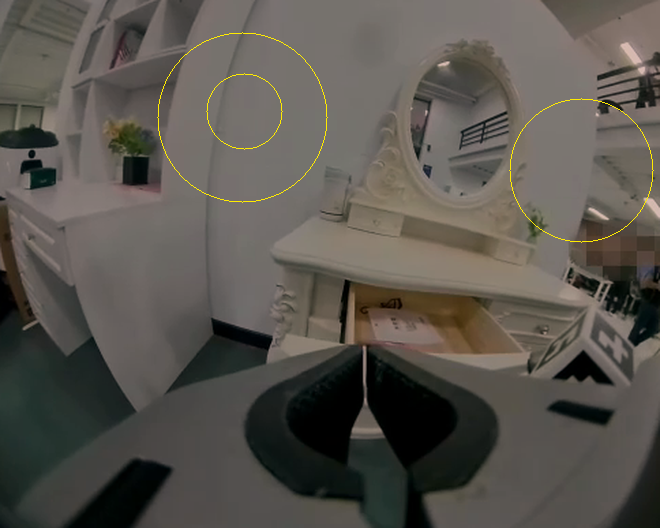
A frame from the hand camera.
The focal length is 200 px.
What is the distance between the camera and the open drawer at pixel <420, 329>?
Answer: 0.422 meters
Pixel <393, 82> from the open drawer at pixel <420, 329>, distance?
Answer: 0.838 meters
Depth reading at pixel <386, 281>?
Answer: 0.357 meters
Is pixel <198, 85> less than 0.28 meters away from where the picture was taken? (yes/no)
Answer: no
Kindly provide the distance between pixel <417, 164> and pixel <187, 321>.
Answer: 1.187 meters
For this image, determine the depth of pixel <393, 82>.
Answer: 0.564 meters
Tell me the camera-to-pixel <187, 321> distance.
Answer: 0.875 meters
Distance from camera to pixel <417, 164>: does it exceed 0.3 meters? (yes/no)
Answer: yes
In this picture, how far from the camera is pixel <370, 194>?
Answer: 0.697 meters
